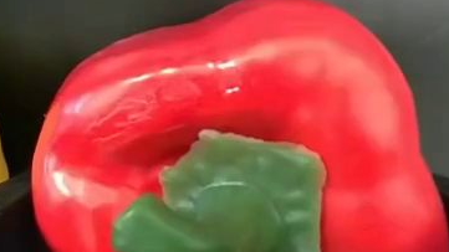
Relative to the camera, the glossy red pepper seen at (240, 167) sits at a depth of 69 millimetres.
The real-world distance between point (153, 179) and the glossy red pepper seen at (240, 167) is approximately 16 millimetres.
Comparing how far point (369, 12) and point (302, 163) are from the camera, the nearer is point (302, 163).
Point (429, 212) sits 71 millimetres from the camera.
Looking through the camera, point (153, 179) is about 72 millimetres away.
